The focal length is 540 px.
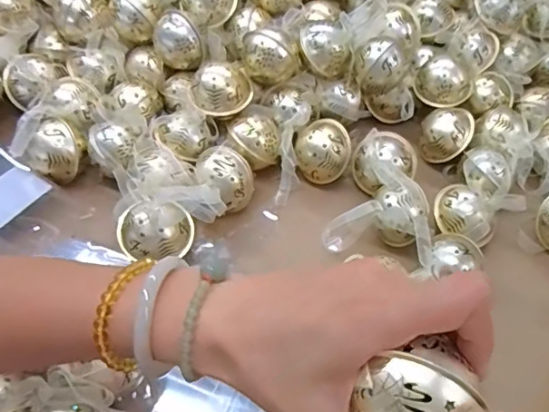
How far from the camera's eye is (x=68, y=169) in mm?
514

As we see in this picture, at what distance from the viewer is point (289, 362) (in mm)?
211

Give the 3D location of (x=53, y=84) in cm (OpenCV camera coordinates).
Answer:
(-21.6, -11.8, 55.3)

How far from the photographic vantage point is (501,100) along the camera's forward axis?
21.77 inches

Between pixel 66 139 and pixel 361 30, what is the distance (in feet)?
0.984

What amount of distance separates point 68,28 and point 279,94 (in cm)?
22.7

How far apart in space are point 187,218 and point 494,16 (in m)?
0.408

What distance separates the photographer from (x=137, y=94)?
21.35 inches

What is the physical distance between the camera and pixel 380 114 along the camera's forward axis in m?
0.579

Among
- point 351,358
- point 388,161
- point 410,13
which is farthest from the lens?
point 410,13

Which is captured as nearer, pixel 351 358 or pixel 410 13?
pixel 351 358

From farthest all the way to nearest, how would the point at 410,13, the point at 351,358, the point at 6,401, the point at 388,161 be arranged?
the point at 410,13 > the point at 388,161 > the point at 6,401 > the point at 351,358

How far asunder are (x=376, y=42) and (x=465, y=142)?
5.16 inches

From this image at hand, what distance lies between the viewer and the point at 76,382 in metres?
0.358

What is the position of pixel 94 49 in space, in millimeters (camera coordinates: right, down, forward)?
(-183, -161, 579)

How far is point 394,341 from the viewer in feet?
0.659

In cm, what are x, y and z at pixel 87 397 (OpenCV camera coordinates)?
(-12.0, 12.3, 35.4)

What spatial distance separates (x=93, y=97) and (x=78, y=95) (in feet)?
0.044

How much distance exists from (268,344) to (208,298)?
0.038m

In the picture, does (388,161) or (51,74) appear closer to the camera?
(388,161)

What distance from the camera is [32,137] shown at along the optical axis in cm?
50.5

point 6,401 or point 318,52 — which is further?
point 318,52

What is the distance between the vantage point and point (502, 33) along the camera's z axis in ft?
1.951
